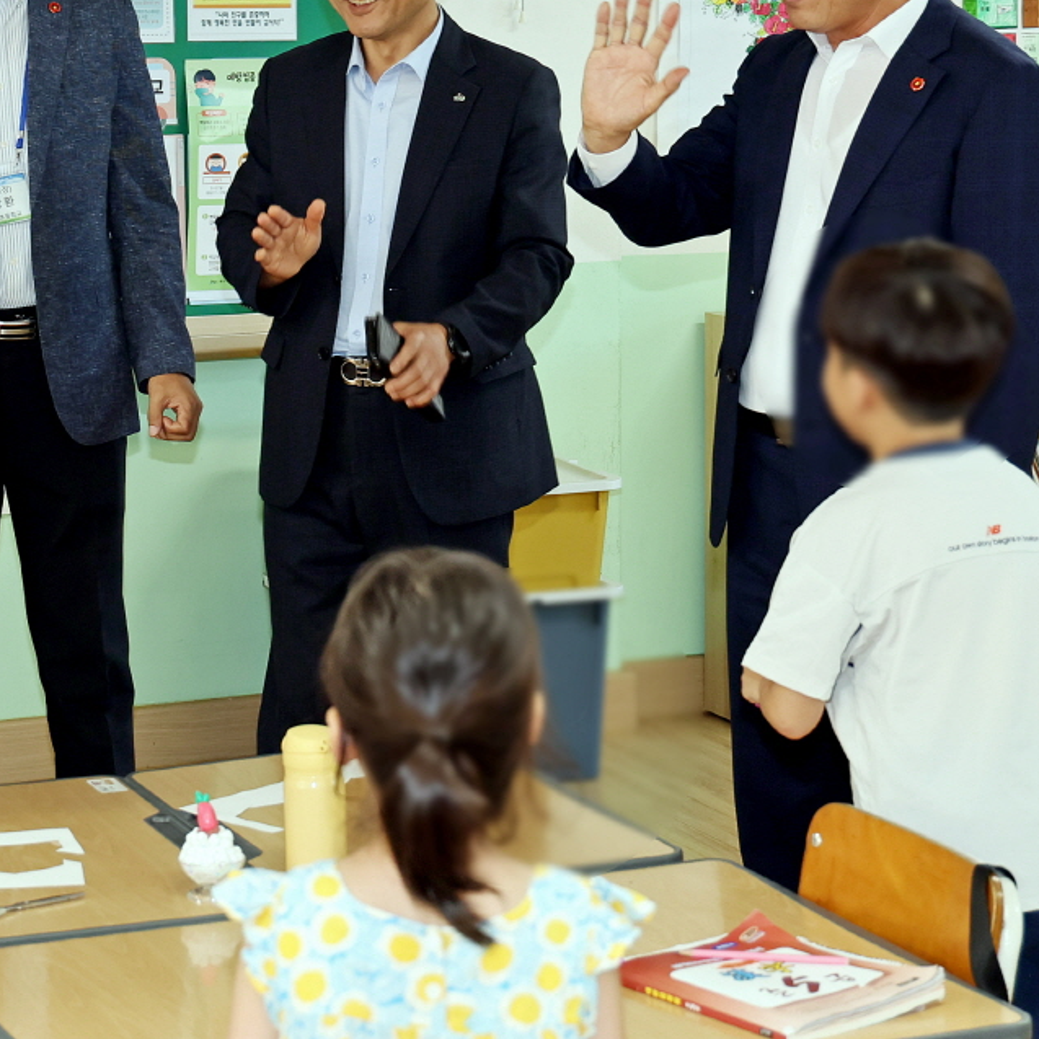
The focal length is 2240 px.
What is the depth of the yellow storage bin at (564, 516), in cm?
409.4
